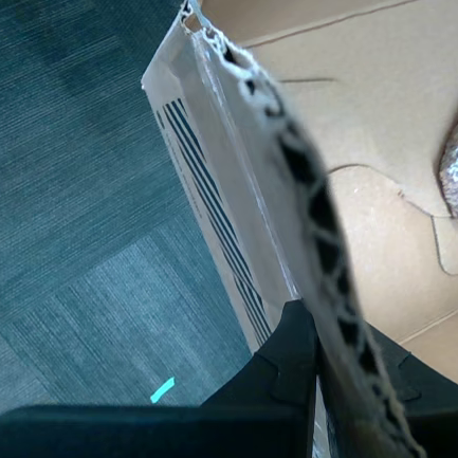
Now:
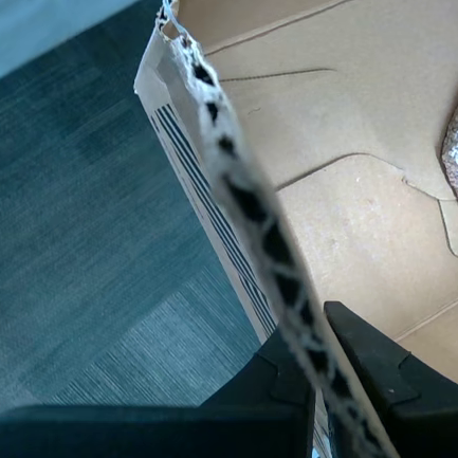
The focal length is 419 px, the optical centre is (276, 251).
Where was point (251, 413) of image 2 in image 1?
on the gripper
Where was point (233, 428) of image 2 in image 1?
on the gripper
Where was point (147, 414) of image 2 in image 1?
on the gripper
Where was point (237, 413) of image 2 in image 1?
on the gripper
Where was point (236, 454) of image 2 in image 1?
on the gripper
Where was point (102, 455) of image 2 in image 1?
on the gripper
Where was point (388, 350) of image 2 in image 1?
on the gripper
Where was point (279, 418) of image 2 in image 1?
on the gripper
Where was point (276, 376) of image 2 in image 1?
on the gripper
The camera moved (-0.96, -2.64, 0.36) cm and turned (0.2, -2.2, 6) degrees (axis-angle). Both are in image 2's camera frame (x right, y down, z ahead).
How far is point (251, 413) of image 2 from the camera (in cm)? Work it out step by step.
Same point in image 1: it moves with the camera, so can't triangulate
Depth by eye ≈ 3.4 cm
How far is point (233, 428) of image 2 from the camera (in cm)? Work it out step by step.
Same point in image 1: it moves with the camera, so can't triangulate
Depth by eye ≈ 3.4 cm
